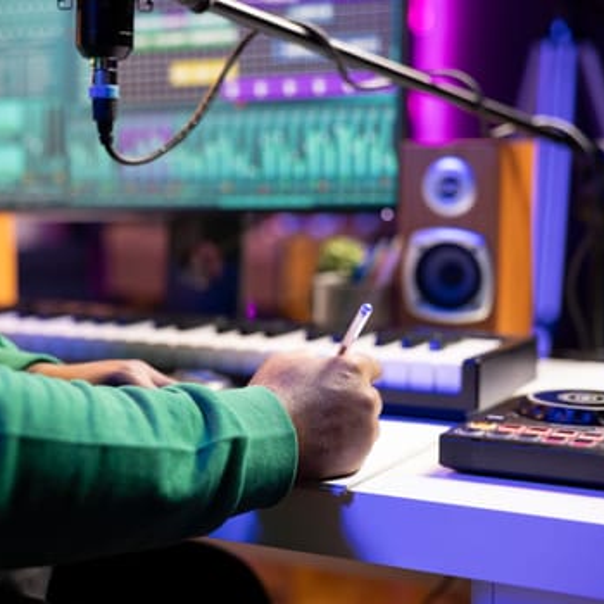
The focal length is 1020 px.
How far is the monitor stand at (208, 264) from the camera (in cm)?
158.2
